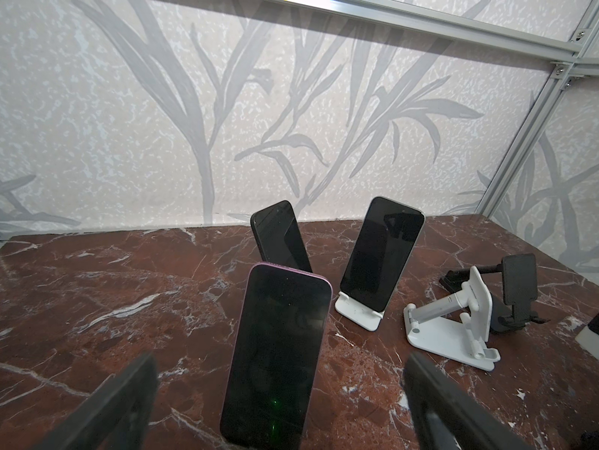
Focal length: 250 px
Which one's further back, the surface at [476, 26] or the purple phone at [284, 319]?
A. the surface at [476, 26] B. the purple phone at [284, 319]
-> A
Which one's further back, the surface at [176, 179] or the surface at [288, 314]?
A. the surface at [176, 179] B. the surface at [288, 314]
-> A
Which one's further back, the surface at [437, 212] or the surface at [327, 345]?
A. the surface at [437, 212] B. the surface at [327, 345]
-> A
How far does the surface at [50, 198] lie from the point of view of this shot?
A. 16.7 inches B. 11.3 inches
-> A
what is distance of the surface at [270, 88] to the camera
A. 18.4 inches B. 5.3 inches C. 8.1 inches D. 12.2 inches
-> A
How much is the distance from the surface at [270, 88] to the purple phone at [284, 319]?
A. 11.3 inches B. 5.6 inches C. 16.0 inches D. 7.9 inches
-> C
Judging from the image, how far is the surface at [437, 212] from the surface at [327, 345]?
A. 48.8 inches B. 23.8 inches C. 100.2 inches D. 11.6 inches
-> B
